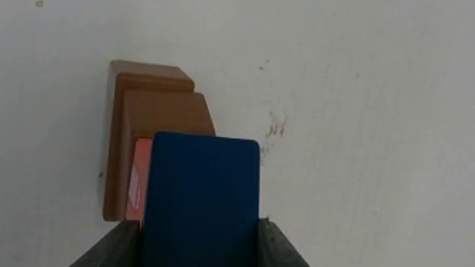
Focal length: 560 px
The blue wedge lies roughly 1.0 centimetres from the fingertips.
